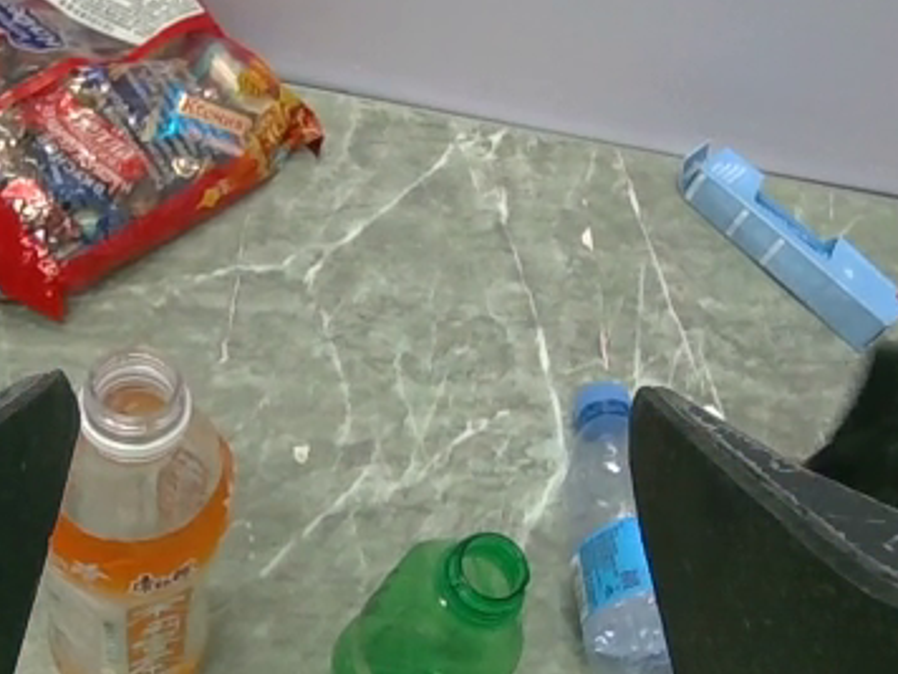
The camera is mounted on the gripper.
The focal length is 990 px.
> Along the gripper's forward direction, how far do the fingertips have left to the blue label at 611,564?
11.0 centimeters or so.
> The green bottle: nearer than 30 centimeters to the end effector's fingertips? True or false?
true
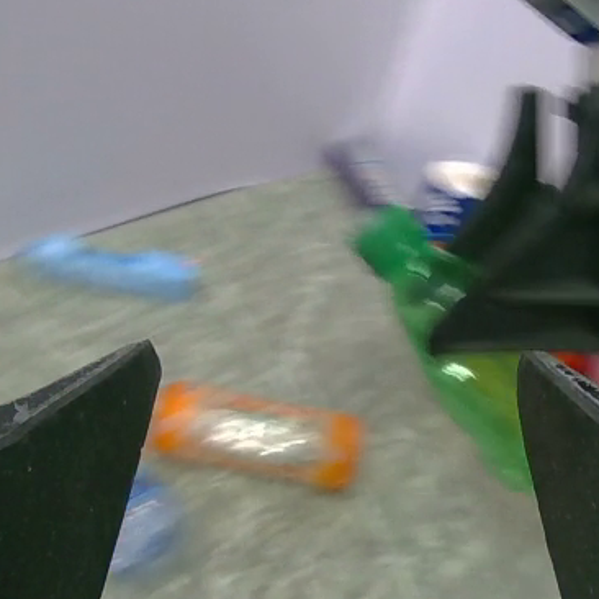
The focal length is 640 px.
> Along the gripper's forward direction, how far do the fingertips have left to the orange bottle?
16.0 centimeters or so.
